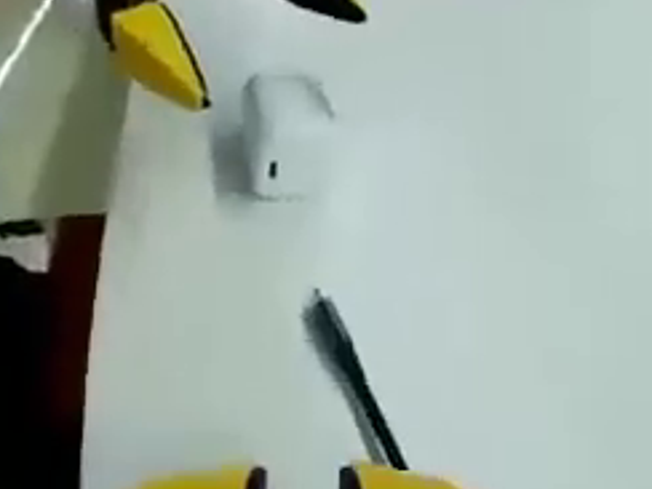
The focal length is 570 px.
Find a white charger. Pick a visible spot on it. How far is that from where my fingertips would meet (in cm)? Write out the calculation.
Where the fingertips would meet: pixel (346, 453), depth ≈ 12.8 cm
White charger: pixel (289, 118), depth ≈ 21.8 cm
Forward = object depth − fingertip depth = 21.8 − 12.8 = 9.0 cm
Right of the fingertips ≈ -1.5 cm
Down from the fingertips ≈ -9.6 cm
Straight-line distance = √(forward² + right² + down²) = √(9.0² + (-1.5)² + (-9.6)²) = 13.2 cm
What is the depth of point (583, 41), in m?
0.448
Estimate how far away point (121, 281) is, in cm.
19.7
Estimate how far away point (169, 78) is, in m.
0.203
